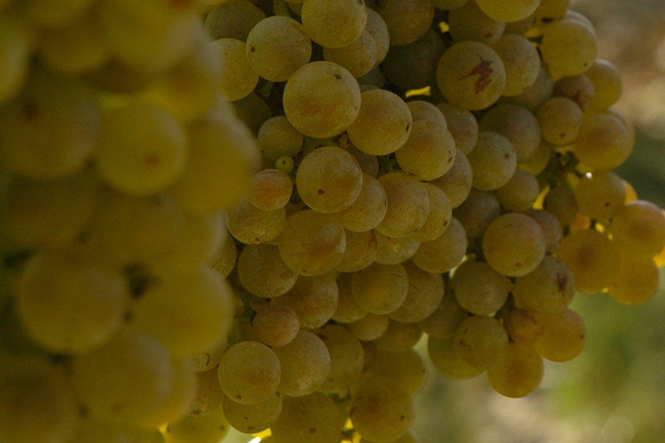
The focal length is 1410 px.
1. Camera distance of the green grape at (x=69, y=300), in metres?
Estimated at 0.182 metres.
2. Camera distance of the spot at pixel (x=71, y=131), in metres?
Estimated at 0.180 metres.
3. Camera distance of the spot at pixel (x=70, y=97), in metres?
Estimated at 0.183 metres.
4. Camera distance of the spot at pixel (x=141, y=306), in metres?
Estimated at 0.200 metres.
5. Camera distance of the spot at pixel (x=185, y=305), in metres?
Estimated at 0.199 metres.
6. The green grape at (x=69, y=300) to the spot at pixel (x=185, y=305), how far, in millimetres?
Close to 20 millimetres.
